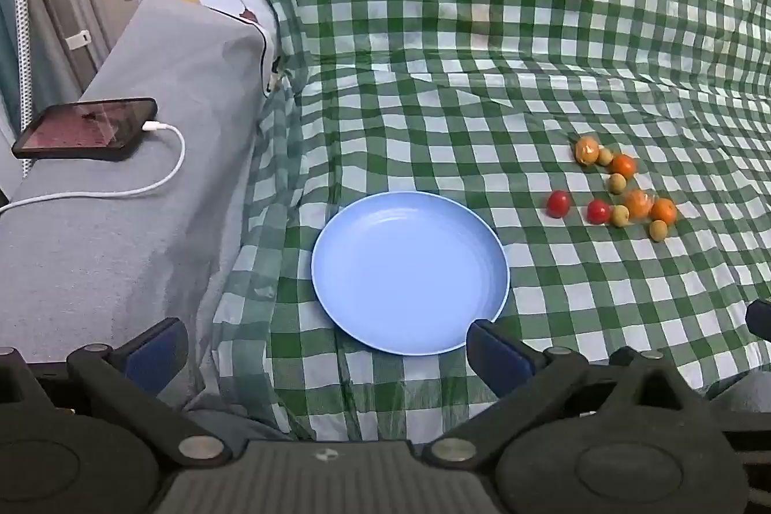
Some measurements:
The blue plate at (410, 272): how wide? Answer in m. roughly 0.213 m
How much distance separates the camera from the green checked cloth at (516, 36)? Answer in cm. roughly 69.3 cm
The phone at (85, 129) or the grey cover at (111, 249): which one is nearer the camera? the grey cover
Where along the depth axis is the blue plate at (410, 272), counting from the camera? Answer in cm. roughly 46.0 cm
